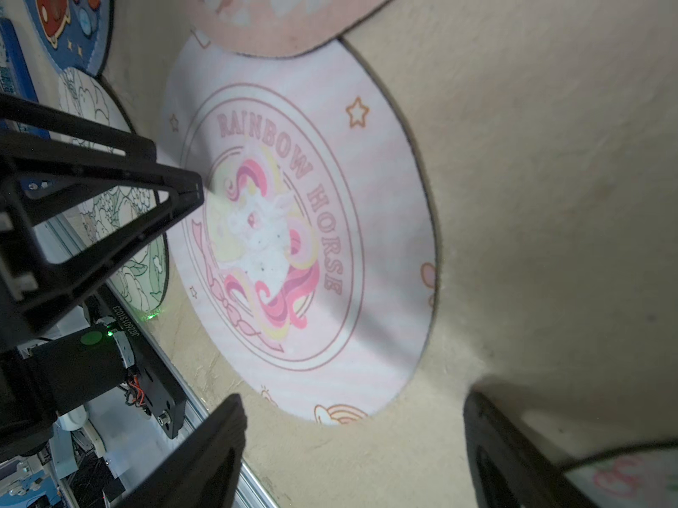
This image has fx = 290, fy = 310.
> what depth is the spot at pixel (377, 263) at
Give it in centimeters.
Estimated at 10.4 centimeters.
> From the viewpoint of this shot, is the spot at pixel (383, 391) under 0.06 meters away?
No
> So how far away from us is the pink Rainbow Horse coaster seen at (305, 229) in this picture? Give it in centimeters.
I'd estimate 12.2 centimeters.
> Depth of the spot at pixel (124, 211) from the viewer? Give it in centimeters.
It's 23.8 centimeters away.
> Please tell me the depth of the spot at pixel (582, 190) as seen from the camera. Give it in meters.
0.064 meters or so.
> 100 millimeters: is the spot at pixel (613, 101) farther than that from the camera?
No
